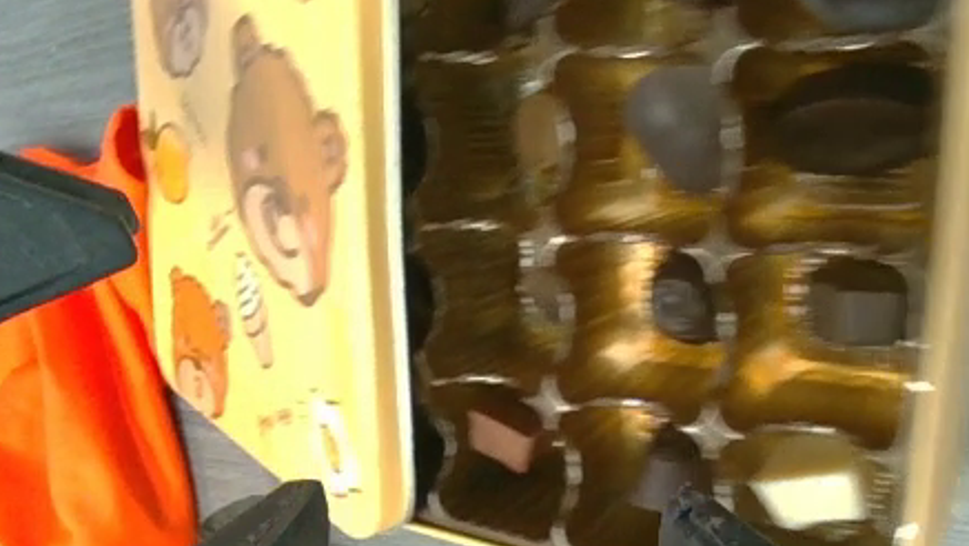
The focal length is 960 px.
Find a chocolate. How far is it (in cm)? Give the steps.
Position in the image: (677, 107)
Edge pixels: (674, 67), (674, 185)
Span in pixels = 185 - 67 = 118 px
Actual span ≈ 2.9 cm
Distance from the camera = focal length · actual span / span in pixels = 960 · 2.9 / 118 = 23.6 cm
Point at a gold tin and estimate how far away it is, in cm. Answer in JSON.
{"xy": [415, 12], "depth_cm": 24.4}
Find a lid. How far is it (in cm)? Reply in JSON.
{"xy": [264, 18], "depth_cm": 26.1}
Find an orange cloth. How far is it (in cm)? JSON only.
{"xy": [56, 473], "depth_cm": 41.1}
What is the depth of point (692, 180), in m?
0.241
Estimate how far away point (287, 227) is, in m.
0.278
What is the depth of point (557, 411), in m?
0.252
